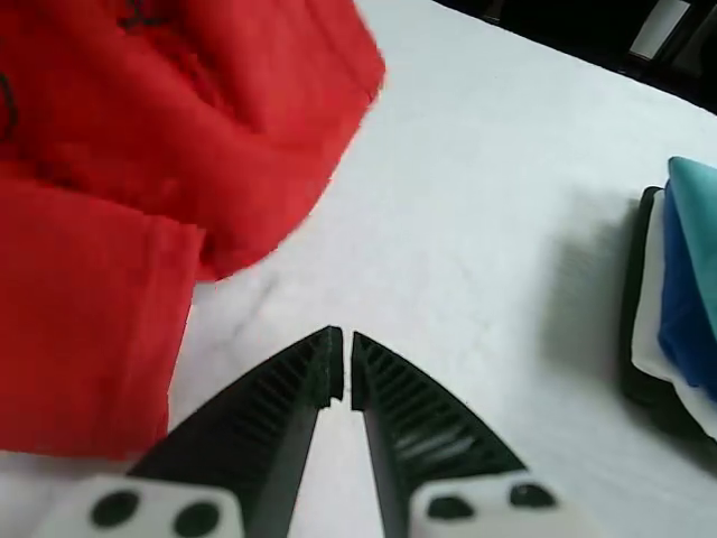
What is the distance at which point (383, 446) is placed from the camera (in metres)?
0.10

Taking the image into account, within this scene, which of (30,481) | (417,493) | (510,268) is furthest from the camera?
(510,268)

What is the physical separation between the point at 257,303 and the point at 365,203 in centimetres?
7.7

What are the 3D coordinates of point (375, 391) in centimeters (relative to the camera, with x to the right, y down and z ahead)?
(0.1, 2.7, 11.1)

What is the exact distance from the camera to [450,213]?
0.840 feet

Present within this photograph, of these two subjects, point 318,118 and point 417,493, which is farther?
point 318,118

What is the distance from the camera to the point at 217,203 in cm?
17.2

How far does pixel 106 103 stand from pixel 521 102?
0.26 meters

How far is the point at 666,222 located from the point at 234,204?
189 mm

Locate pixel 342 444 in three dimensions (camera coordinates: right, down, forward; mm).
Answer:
(-10, 61, 176)

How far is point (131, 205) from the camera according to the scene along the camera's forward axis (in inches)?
6.85

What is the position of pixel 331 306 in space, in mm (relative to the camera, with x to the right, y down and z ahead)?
(-16, 15, 209)

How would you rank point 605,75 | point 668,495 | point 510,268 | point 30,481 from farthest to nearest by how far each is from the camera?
point 605,75, point 510,268, point 668,495, point 30,481

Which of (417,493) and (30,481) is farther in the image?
(30,481)

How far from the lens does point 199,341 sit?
7.45 inches

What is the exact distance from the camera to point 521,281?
0.24 meters

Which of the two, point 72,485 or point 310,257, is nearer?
point 72,485

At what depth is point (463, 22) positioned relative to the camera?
14.83 inches

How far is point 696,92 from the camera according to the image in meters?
1.70

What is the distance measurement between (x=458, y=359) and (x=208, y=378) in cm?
9.7

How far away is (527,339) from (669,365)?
2.13 inches

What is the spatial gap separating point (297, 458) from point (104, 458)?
7.8cm

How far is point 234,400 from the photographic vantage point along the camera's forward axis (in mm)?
106
